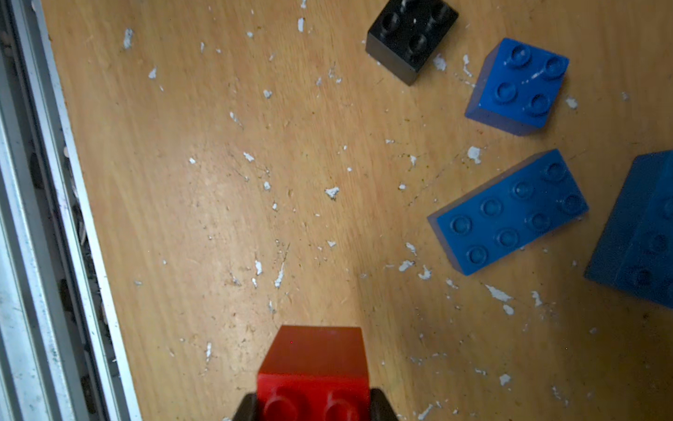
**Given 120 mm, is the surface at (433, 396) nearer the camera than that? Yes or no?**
no

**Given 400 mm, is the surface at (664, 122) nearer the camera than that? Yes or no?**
yes

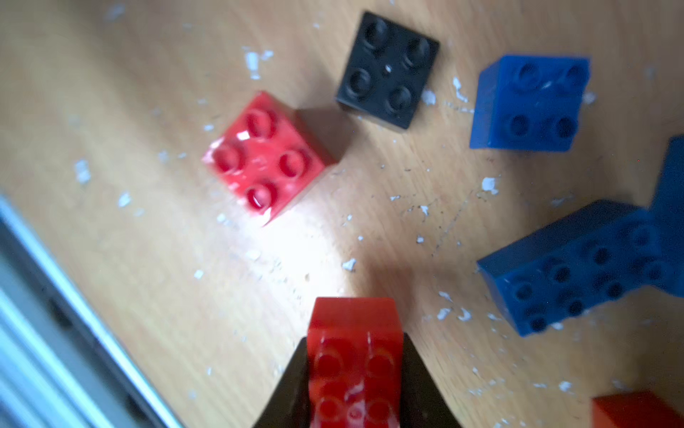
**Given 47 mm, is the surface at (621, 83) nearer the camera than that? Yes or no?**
no

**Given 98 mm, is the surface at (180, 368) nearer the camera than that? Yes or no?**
no

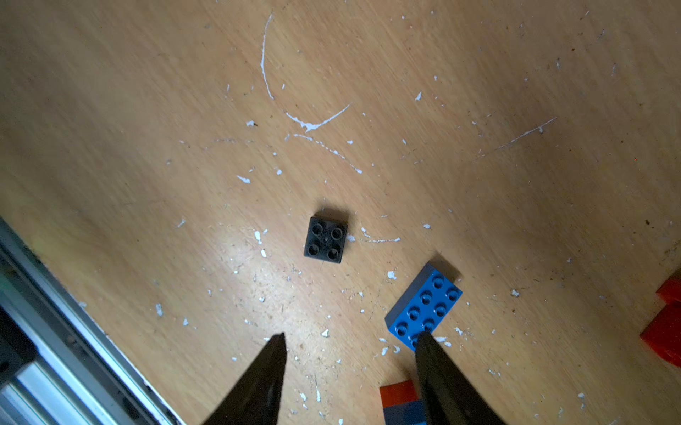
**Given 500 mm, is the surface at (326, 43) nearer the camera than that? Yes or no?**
yes

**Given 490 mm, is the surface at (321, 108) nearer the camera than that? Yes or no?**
yes

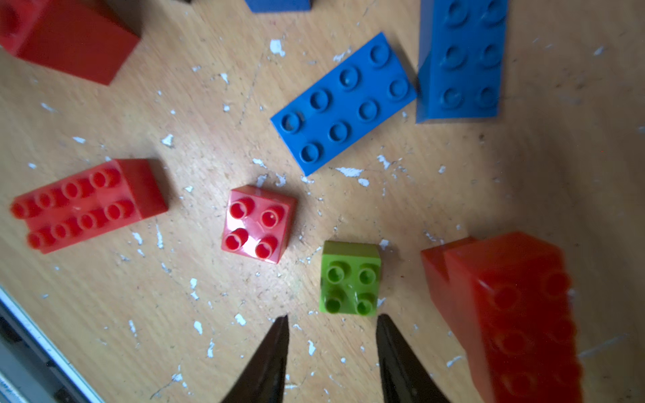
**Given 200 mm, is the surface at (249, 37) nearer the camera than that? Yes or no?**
yes

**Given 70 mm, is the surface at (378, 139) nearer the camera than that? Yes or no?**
no

